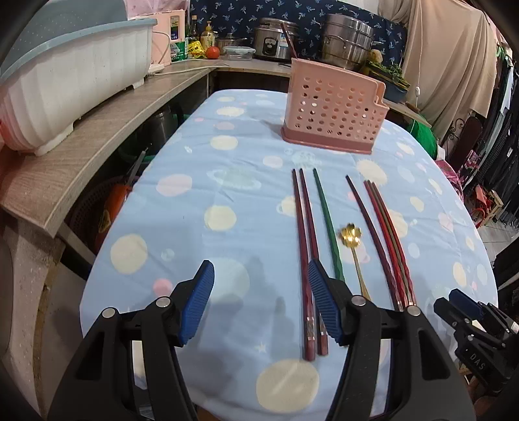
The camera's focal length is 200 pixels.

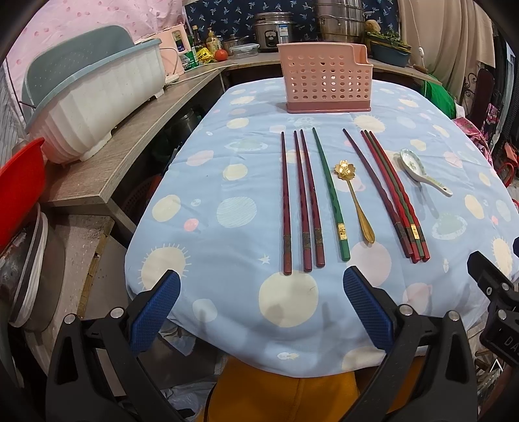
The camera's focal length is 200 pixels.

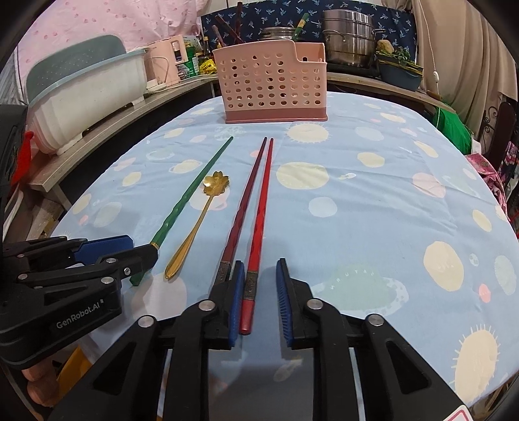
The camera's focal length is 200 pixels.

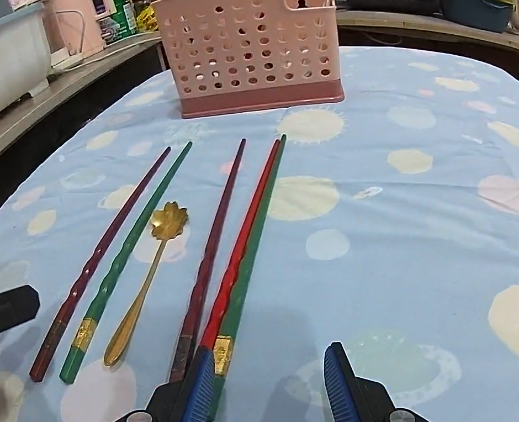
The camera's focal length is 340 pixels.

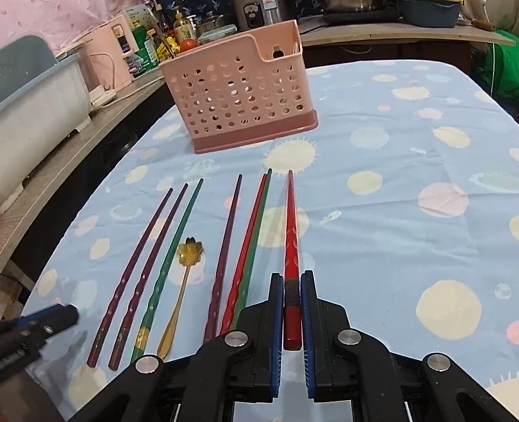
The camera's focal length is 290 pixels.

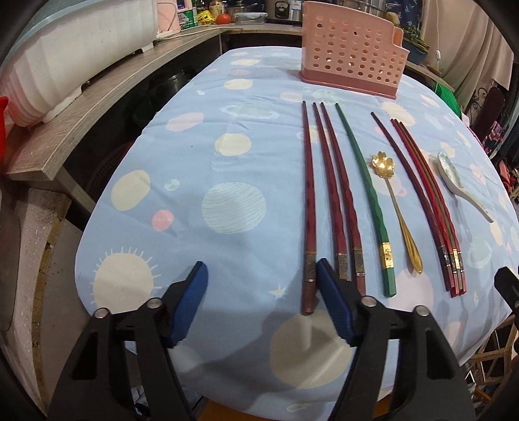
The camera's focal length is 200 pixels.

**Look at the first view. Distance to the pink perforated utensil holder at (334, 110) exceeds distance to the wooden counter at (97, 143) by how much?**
0.096 m

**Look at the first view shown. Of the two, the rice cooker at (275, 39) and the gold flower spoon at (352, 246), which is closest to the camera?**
the gold flower spoon

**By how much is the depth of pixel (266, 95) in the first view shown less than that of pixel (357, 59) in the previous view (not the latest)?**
0.285 m

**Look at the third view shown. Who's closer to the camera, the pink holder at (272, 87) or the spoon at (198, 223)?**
the spoon

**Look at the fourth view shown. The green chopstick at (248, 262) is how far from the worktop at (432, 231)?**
0.110 m

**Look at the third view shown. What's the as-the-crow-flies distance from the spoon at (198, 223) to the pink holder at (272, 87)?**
0.255 m

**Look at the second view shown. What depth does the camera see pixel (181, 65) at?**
0.650 m

